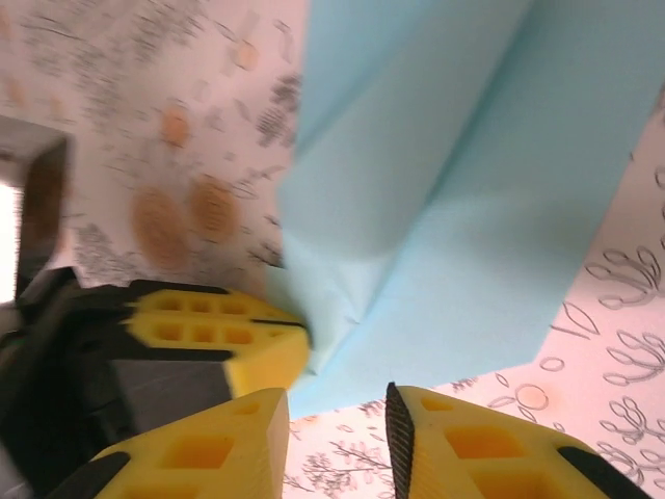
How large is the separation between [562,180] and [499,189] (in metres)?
0.016

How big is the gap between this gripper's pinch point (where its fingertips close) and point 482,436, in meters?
0.033

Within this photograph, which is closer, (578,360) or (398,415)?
(398,415)

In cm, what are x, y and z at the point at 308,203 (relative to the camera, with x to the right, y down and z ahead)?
(-1.0, -1.7, 14.7)

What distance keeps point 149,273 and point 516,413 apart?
0.181m

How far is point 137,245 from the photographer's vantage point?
0.210m

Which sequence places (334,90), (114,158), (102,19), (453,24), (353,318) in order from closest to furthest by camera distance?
(453,24) → (334,90) → (353,318) → (102,19) → (114,158)

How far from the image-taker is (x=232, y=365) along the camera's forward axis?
0.417ft

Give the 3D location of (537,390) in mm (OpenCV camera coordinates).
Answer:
(62, 44, 124)

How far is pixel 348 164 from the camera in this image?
134mm

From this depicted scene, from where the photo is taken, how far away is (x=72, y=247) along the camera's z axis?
246 millimetres

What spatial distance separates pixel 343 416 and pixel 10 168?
0.464 feet

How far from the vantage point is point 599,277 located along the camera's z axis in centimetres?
10.7

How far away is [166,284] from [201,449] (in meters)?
0.105

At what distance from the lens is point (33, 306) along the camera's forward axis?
14.4 centimetres

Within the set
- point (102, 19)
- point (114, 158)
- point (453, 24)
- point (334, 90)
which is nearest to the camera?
point (453, 24)

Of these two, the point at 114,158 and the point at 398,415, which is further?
the point at 114,158

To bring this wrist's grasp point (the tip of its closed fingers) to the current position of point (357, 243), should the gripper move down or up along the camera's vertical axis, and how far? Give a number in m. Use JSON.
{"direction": "up", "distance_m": 0.037}

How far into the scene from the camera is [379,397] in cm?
15.7

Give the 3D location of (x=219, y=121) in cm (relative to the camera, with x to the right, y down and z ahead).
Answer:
(-4.5, -5.0, 15.7)

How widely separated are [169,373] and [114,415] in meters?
0.024

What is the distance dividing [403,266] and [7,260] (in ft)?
0.355

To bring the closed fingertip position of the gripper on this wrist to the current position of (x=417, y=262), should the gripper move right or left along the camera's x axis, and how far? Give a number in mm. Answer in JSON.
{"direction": "right", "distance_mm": 25}

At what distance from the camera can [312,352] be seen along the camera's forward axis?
6.55 inches

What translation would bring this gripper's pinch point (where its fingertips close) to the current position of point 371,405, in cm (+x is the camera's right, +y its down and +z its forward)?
(1.3, 2.7, 6.7)

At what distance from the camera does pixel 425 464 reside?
0.205 feet

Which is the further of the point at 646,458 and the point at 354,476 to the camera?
the point at 354,476
